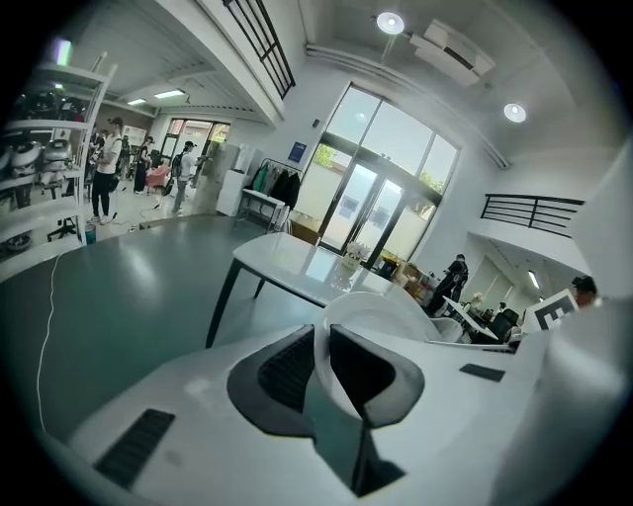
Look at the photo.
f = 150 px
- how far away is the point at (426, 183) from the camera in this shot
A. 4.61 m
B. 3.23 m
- B
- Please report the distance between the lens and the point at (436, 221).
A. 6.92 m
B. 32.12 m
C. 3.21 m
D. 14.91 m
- C
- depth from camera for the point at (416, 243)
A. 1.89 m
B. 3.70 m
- B
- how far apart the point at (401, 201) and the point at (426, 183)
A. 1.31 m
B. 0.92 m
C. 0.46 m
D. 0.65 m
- B
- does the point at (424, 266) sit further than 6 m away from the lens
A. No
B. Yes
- A
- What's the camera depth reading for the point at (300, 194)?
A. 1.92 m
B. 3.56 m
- B
